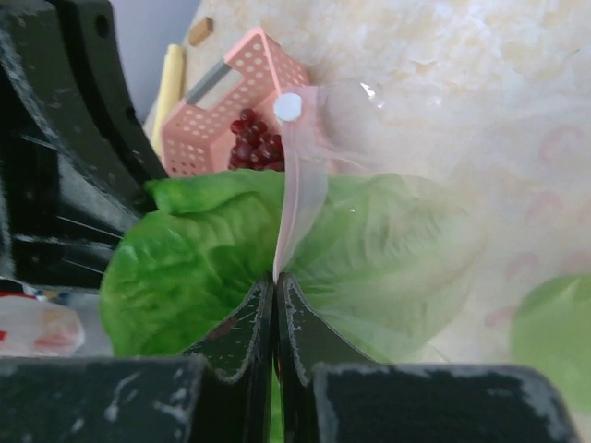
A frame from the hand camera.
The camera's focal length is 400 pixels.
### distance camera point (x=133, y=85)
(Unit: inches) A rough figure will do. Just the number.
30

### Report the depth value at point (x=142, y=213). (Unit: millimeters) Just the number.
139

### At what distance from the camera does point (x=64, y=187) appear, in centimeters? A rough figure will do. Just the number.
14

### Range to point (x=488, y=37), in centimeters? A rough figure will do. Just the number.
35

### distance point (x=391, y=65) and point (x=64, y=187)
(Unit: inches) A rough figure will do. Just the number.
14

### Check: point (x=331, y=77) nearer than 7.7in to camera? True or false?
False.

